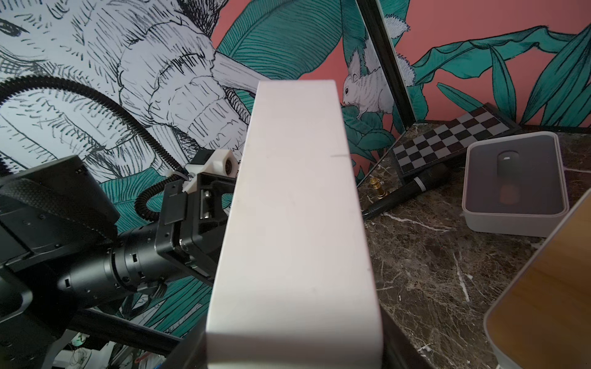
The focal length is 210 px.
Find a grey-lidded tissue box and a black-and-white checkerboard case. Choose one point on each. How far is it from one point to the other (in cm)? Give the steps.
Grey-lidded tissue box: pixel (514, 199), depth ≈ 35.7 cm
Black-and-white checkerboard case: pixel (444, 142), depth ≈ 52.6 cm
Offset across the image ≈ 12.6 cm
Depth offset = 52.6 - 35.7 = 16.9 cm
Straight-line distance = √(offset across the image² + depth offset²) = √(12.6² + 16.9²) = 21.1 cm
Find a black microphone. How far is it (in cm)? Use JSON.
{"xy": [434, 176], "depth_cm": 48.9}
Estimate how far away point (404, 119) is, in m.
0.72
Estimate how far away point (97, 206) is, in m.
0.18
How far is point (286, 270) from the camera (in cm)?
7.7
